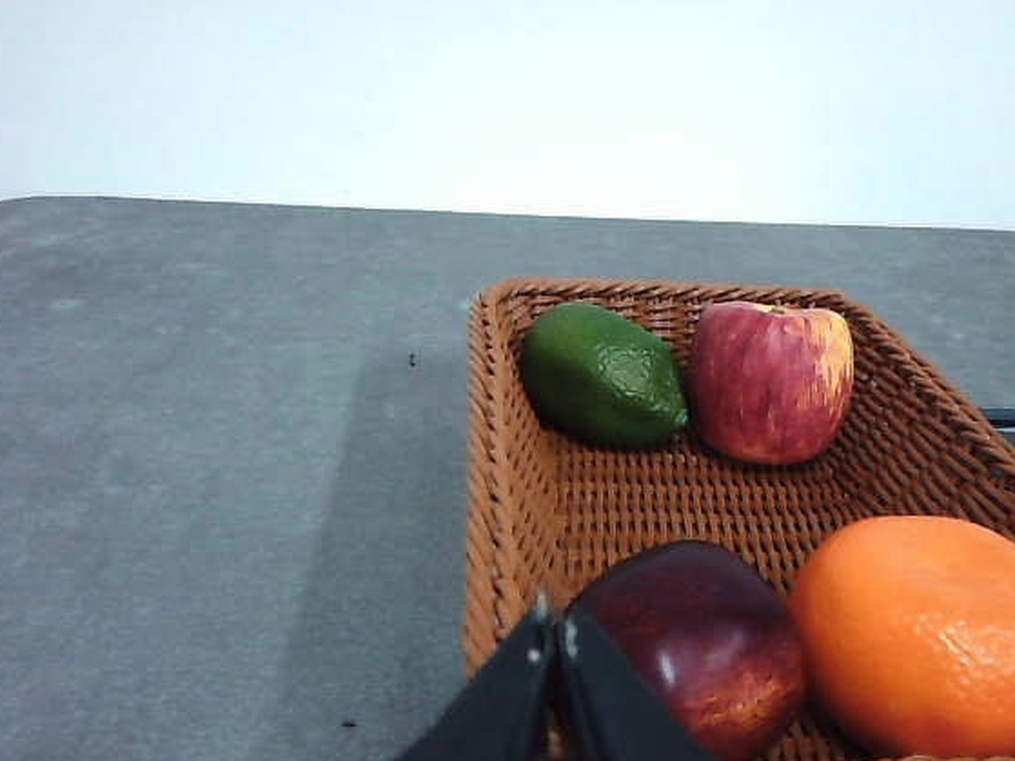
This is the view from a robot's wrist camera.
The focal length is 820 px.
- Given the dark red fruit at (703, 643) and the green lime-like fruit at (603, 376), return the one closer to the camera.
= dark red fruit
- Any idea how wide the green lime-like fruit at (603, 376) is? [centimeters] Just the number.
= 5.6
- Which would the camera see as farther away: the orange or the basket?
= basket
- How far is the red apple at (774, 380) from the basket at (505, 473)? [centimeters] Just the number.
= 13.3
- Please, the length of the green lime-like fruit at (603, 376)? [centimeters] Just the number.
= 7.9
